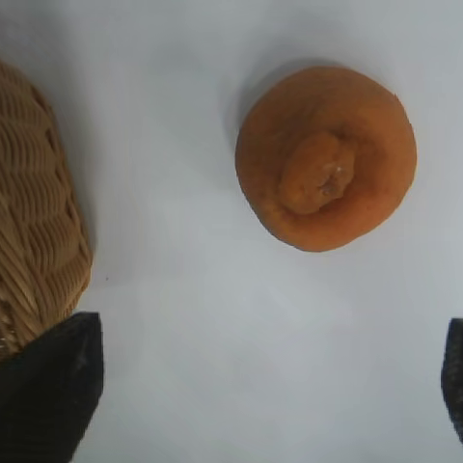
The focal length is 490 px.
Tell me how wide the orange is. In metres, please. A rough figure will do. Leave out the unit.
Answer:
0.08
